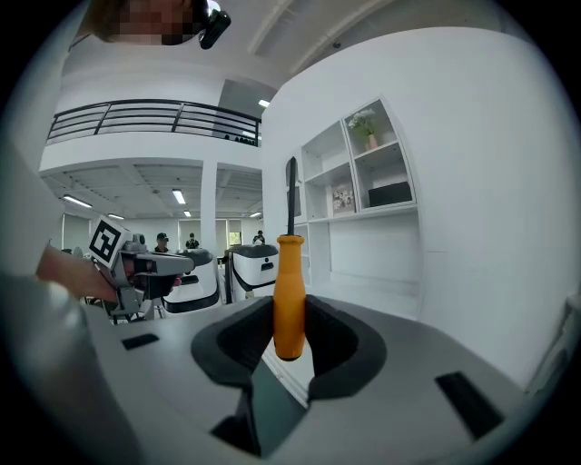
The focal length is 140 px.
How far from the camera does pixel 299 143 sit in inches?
55.16

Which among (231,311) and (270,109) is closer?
(231,311)

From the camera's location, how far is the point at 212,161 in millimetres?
1805

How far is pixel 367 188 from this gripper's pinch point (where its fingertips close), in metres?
0.836

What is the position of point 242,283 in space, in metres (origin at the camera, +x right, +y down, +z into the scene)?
(-0.492, 0.558, 1.335)

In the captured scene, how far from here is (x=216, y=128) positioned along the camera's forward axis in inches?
79.88

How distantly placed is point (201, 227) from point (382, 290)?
2.098m

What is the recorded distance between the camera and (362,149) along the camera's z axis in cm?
70.7

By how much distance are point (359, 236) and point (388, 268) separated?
29.4cm

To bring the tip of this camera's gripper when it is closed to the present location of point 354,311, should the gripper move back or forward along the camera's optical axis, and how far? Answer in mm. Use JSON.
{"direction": "back", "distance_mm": 34}

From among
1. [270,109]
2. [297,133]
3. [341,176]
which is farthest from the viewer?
[270,109]

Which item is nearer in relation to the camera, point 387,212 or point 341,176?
point 387,212

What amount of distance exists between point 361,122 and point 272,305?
95.4 centimetres

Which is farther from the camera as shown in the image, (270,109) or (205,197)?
(270,109)

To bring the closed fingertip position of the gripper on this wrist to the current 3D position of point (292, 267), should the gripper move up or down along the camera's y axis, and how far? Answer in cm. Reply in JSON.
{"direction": "up", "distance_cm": 2.4}

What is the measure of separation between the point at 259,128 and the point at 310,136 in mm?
1823

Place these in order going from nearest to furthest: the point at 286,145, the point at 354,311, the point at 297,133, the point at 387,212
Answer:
the point at 354,311 → the point at 387,212 → the point at 297,133 → the point at 286,145

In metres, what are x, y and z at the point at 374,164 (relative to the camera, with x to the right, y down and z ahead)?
(0.521, -0.405, 0.722)

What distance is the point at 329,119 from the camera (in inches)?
41.08

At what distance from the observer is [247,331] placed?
70 millimetres

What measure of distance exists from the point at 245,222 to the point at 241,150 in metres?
2.766

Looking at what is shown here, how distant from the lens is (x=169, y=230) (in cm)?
402.7

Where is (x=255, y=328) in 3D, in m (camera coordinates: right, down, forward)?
(-0.023, 0.065, 0.078)

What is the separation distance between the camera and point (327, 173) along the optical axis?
87.0 centimetres

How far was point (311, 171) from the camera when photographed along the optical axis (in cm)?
107.5

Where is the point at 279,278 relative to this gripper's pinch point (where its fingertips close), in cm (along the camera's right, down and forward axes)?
(-0.2, -1.5, -0.3)

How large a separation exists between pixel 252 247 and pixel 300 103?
6.141 ft
